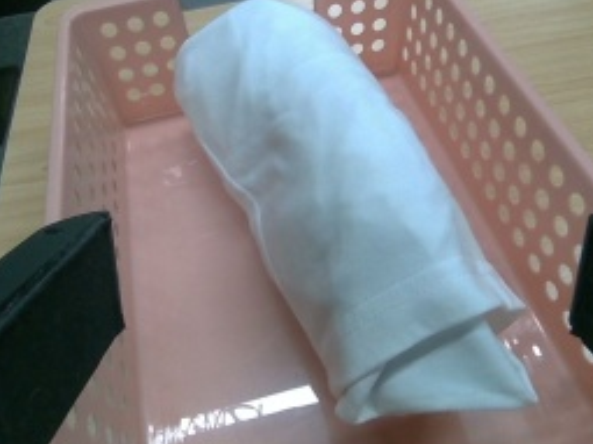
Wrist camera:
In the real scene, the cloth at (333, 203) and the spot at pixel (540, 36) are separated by 0.280 meters, point to point.
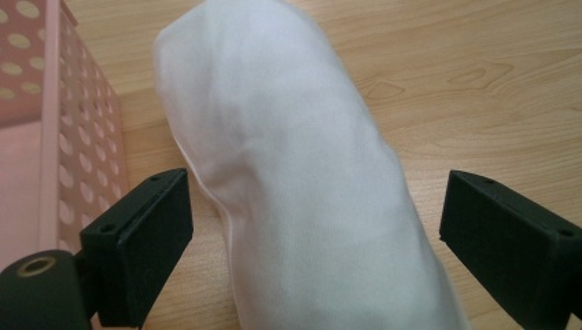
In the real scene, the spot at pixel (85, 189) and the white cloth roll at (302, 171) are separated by 0.096 meters, point to point.
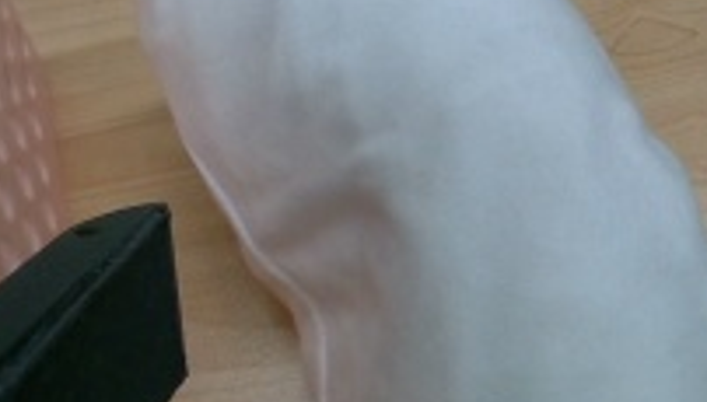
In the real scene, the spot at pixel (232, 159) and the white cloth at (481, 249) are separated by 0.076 meters, point to point.
